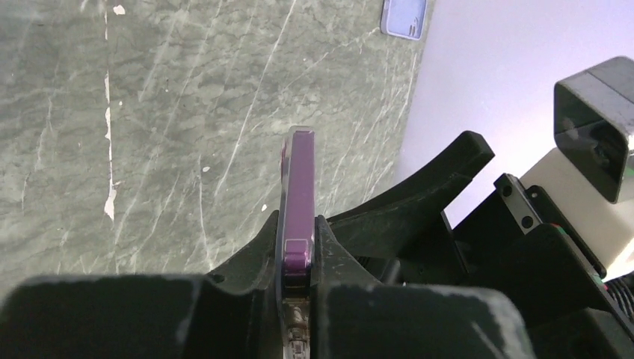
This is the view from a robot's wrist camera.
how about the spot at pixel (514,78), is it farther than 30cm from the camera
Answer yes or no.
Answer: yes
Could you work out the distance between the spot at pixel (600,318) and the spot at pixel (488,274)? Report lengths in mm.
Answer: ~49mm
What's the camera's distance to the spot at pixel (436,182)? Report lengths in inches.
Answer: Close to 6.9in.
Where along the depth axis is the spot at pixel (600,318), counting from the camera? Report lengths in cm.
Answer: Estimated at 10.3cm.
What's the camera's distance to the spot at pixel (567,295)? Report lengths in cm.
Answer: Maybe 12.0cm.
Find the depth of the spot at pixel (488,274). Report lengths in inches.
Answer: Depth: 5.9in.
